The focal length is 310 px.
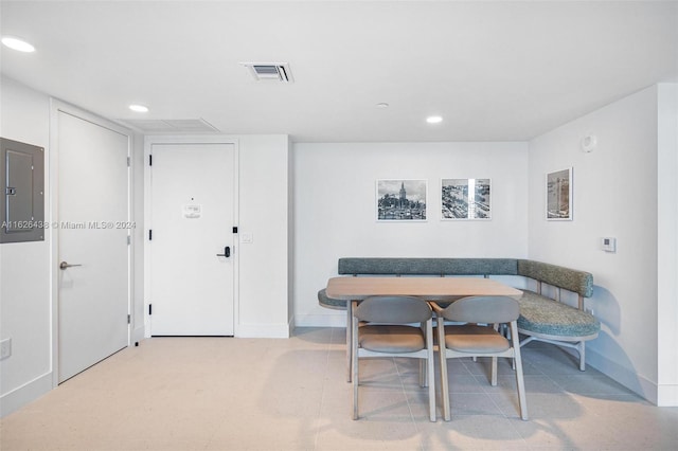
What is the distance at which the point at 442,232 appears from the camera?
13.7 ft

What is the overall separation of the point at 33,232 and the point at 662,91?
5032mm

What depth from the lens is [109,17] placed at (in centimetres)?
158

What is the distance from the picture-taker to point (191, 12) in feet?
5.08

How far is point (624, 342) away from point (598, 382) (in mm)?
427

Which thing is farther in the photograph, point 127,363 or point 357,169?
point 357,169

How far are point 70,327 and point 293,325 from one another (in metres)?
2.33

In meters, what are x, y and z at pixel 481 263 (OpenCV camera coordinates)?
(1.87, 0.49, 4.04)

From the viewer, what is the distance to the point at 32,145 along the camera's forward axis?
2447mm

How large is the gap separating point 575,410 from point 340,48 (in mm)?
3086

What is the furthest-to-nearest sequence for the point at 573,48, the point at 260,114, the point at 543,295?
1. the point at 543,295
2. the point at 260,114
3. the point at 573,48

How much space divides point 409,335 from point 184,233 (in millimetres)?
2934

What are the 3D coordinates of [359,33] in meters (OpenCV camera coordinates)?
(0.11, -1.07, 1.71)

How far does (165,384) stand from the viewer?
2.71m

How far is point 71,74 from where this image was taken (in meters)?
2.21

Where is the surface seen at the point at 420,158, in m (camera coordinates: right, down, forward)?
(1.10, -0.92, 4.19)

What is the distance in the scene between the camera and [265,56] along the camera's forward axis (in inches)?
76.5

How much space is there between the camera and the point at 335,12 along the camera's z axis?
1.55m

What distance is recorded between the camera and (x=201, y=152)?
380 cm

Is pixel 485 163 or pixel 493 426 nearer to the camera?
pixel 493 426

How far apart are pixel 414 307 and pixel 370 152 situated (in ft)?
8.36

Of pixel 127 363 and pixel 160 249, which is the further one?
pixel 160 249

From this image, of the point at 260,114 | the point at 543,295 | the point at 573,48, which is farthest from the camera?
the point at 543,295
